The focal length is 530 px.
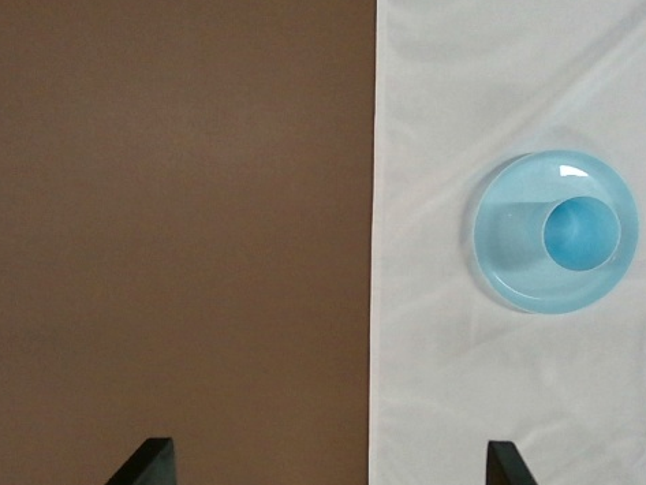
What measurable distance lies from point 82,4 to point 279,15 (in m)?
0.216

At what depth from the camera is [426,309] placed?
0.610m

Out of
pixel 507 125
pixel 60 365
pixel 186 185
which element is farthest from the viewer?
pixel 60 365

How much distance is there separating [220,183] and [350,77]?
0.617ft

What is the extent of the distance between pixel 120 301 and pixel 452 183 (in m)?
0.413

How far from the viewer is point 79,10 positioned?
611 millimetres

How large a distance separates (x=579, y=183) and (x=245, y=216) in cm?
38.0

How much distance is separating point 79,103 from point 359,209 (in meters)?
0.337

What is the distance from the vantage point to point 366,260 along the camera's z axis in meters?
0.611

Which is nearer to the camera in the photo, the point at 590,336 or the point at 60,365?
the point at 590,336

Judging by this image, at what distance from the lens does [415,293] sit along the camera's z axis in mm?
609

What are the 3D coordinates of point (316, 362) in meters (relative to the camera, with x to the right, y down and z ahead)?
(-0.008, 0.144, 0.631)

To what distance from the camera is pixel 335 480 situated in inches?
25.43

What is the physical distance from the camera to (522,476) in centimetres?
12.2

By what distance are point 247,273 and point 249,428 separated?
0.193 meters

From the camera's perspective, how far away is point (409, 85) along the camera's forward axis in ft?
1.918

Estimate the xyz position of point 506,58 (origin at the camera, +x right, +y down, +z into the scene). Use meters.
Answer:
(0.199, -0.201, 0.571)

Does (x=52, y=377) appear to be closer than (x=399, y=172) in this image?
No

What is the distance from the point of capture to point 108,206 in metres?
0.633

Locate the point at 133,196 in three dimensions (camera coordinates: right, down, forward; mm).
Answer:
(-217, -53, 629)

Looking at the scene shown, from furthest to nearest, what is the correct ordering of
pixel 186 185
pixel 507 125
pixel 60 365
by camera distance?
pixel 60 365 > pixel 186 185 > pixel 507 125

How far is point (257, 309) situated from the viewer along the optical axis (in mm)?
630

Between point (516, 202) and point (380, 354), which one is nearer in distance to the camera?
point (516, 202)
